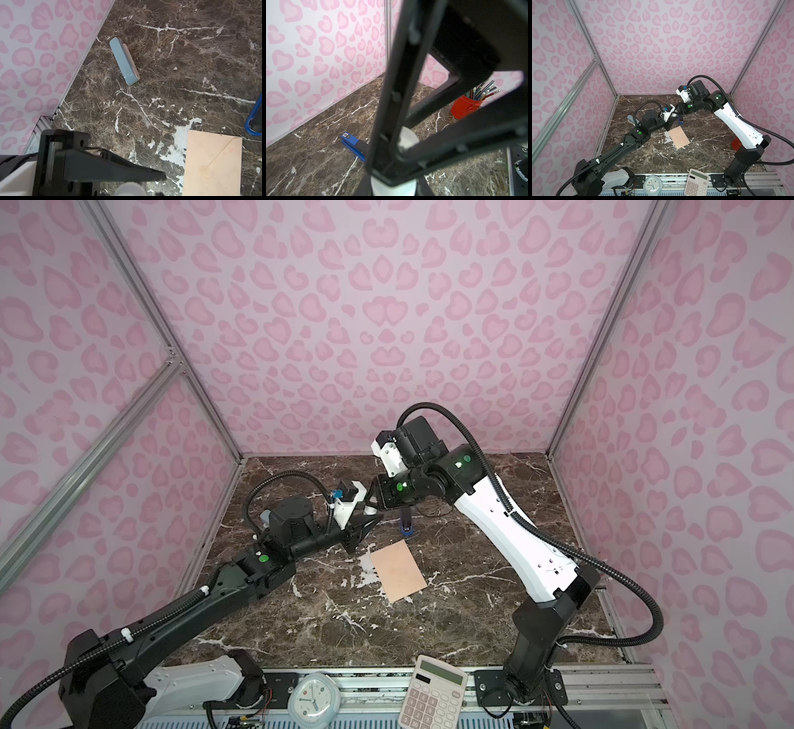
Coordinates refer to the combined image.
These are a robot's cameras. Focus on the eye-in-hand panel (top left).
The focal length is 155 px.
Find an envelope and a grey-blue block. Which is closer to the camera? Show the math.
Envelope: at (215, 175), depth ≈ 34.0 cm
Grey-blue block: at (124, 63), depth ≈ 46.8 cm
Compare the depths: 34.0 < 46.8
Closer: envelope
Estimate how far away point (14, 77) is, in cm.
56.2
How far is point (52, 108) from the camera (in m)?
0.73
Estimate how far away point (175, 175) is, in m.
0.39
